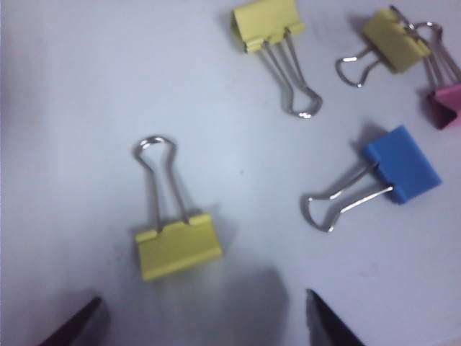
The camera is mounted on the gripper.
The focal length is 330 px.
Query: How far does the pink clip at x=446, y=104 sit from the gripper fingertips? Answer in cm.
Result: approximately 11cm
Query: How far should I advance the hand so its fingertips are level with the blue clip at x=401, y=174? Answer in cm.
Result: approximately 4cm
Query: Left or right of the claw is the blue clip at x=401, y=174?
Result: right
